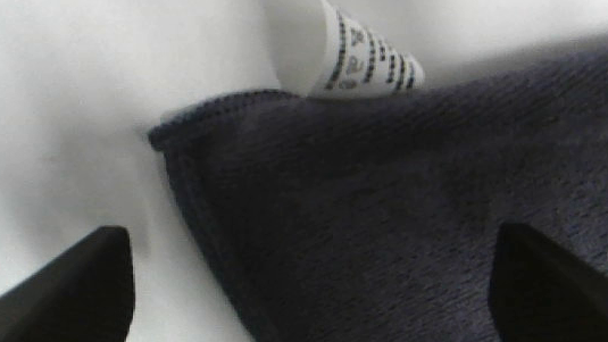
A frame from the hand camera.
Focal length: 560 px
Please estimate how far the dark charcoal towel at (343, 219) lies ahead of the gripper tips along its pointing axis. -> 2.0 cm.
